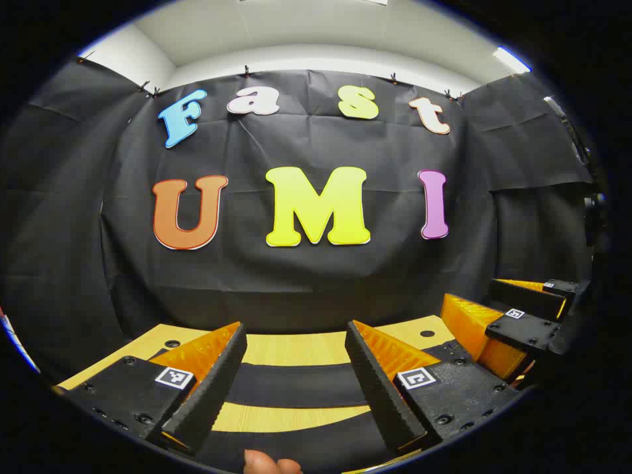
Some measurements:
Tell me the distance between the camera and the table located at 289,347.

Approximately 535 millimeters

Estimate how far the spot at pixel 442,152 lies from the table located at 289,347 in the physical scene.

Approximately 986 millimeters

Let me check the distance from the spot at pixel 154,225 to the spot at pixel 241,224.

Approximately 362 millimeters

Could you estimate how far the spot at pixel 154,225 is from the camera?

Approximately 616 millimeters

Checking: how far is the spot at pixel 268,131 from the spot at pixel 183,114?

Approximately 461 millimeters

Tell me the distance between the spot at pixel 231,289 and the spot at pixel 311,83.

Approximately 1034 millimeters

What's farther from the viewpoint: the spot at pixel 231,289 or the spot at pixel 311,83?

The spot at pixel 311,83

